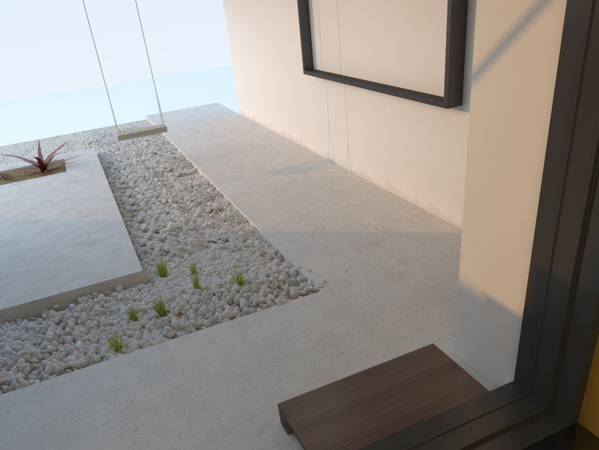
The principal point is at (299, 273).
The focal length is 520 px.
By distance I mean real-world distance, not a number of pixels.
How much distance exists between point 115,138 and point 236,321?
4.72 m

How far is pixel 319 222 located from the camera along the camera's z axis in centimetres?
357

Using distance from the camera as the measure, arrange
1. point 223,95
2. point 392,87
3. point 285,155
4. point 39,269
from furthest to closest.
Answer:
point 223,95 > point 285,155 > point 392,87 > point 39,269

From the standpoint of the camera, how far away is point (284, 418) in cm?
189

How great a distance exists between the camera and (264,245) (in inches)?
134

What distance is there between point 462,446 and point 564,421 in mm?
364

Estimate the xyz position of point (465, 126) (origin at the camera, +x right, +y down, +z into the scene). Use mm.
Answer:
(956, -844, 2968)

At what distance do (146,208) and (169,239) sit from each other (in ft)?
2.65

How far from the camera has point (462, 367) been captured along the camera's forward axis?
2152mm

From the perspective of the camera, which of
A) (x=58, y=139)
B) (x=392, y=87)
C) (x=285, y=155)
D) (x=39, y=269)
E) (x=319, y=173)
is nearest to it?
(x=39, y=269)

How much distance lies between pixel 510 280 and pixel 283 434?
988 millimetres

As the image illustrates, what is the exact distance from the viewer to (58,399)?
2.22 m

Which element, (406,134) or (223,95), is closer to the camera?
(406,134)

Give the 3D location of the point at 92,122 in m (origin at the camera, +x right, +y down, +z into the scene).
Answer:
(-4.38, -3.20, 10.90)

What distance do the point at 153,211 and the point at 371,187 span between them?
1.77 metres

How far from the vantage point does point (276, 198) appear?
4055 millimetres

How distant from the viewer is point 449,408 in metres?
1.82

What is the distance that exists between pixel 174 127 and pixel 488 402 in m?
5.78

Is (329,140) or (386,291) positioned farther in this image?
(329,140)

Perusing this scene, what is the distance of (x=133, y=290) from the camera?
9.89 feet

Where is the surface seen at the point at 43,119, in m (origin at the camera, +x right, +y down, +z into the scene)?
(-5.78, -3.48, 11.67)

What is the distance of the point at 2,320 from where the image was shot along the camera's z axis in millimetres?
2858

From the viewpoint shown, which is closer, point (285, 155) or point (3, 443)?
point (3, 443)
